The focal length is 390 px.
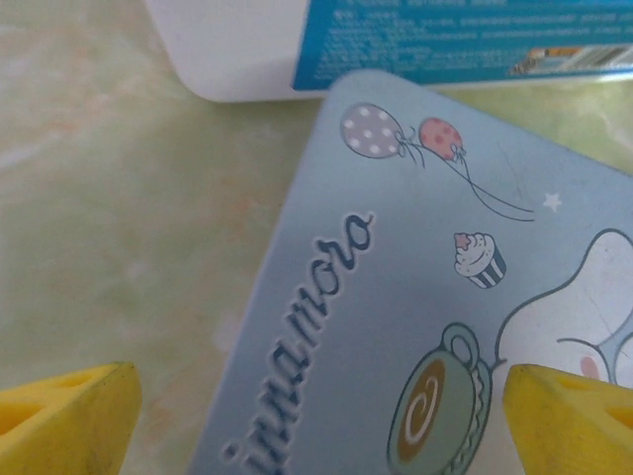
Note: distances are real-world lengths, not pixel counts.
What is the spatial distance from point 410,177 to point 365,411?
2.36 inches

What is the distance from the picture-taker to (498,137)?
11.1 centimetres

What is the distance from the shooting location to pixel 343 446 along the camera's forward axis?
0.289ft

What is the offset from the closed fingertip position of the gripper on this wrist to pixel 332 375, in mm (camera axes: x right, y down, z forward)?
(3, 2, -5)

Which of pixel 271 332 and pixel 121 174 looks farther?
pixel 121 174

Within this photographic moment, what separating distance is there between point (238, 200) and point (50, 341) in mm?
91

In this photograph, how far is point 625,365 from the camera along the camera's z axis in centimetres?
10.3

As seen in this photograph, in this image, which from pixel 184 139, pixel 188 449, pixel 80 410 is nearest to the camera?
pixel 80 410

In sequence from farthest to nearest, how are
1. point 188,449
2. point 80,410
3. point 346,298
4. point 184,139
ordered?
point 184,139
point 188,449
point 346,298
point 80,410

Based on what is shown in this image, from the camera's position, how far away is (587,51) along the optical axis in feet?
0.513

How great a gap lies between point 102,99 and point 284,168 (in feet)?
0.279

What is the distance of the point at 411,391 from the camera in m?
0.093

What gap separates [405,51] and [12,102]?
0.162 meters

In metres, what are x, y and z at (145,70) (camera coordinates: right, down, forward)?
(-0.078, -0.076, 0.175)

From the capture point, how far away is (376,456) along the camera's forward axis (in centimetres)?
8.9

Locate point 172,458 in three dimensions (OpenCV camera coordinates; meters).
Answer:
(-0.055, 0.084, 0.147)

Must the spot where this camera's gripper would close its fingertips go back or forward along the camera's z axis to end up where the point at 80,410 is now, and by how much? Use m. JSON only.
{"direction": "back", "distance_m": 0.022}

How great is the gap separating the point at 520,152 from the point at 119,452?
129mm

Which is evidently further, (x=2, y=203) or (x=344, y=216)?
(x=2, y=203)

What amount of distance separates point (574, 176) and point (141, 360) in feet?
0.536

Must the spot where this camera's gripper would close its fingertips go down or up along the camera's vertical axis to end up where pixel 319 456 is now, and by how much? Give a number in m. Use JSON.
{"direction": "down", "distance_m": 0.020}

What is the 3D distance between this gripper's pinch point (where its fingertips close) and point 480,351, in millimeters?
40

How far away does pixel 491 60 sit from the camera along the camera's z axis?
146 millimetres

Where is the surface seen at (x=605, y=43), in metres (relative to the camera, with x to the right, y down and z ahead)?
(0.112, -0.075, 0.150)

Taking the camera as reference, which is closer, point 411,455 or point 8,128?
point 411,455

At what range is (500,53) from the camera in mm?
141

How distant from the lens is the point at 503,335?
100mm
